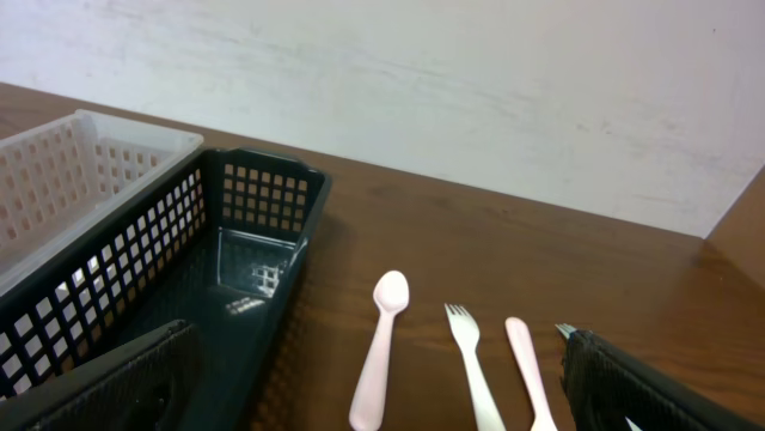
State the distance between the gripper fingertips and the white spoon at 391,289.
10.8 in
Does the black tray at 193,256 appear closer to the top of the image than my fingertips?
yes
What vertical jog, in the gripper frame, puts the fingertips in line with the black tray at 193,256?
down by 4.3 in
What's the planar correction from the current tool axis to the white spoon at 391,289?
right by 0.4 in, down by 5.8 in
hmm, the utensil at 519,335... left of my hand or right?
right
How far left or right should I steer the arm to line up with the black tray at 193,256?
left by 6.7 in
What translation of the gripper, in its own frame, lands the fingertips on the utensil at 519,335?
right by 4.9 in, down by 6.8 in, forward by 7.9 in
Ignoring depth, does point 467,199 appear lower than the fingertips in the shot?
no
